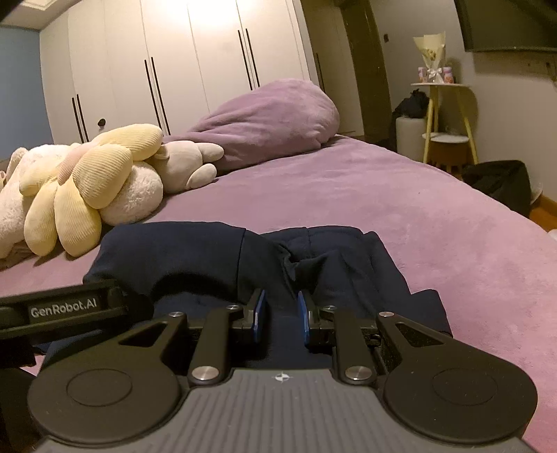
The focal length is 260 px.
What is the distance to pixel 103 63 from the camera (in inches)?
56.80

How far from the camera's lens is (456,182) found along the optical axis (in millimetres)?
346

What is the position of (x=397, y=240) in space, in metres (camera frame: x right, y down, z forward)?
(0.119, 0.003, 0.251)

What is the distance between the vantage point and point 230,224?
38.2 centimetres

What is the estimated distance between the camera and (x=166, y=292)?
150 mm

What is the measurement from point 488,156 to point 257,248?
6.511ft

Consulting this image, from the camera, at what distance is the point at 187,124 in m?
1.854

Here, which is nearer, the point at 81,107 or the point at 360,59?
the point at 81,107

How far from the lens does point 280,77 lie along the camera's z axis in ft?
5.786

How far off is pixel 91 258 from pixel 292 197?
416mm

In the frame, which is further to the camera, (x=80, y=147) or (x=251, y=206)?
(x=80, y=147)

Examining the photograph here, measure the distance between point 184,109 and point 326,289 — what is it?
6.959 ft

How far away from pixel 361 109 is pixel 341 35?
1.179 m

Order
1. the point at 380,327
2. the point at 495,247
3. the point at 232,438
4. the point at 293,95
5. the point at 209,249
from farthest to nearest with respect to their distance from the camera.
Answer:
the point at 293,95
the point at 495,247
the point at 209,249
the point at 380,327
the point at 232,438

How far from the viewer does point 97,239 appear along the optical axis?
486 mm

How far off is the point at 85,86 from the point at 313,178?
241.4 centimetres

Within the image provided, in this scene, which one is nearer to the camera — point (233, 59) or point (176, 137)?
point (176, 137)

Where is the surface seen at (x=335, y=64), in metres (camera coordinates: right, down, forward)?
(0.724, -2.404, 2.985)

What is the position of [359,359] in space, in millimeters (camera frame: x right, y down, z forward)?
(20, 32, 62)

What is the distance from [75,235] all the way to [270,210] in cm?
45.6

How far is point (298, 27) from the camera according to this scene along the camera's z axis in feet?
5.179

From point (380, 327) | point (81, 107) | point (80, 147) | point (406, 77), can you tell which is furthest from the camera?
point (406, 77)

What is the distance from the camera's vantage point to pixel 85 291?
0.104 m
